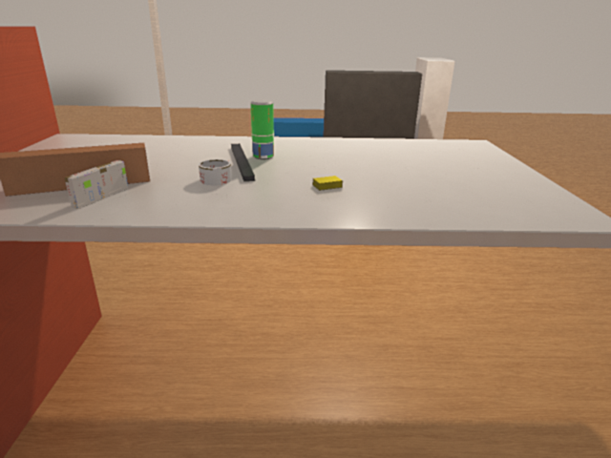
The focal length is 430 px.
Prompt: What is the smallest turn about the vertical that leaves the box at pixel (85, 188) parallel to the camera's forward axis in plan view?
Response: about 23 deg

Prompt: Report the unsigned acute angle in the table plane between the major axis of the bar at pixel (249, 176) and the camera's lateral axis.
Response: about 76 deg

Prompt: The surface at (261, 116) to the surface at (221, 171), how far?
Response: about 0.205 m

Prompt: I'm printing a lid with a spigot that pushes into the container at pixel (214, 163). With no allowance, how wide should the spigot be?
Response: about 0.058 m

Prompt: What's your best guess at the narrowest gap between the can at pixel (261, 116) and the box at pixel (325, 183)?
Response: about 0.207 m

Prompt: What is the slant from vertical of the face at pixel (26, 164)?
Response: about 0 deg

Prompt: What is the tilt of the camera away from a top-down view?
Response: about 65 deg

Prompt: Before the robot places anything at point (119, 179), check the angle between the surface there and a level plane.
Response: about 90 deg

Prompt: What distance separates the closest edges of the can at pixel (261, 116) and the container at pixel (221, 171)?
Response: about 0.138 m

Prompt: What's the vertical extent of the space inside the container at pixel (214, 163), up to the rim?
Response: about 0.032 m

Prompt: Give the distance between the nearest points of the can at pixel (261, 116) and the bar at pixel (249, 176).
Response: about 0.019 m

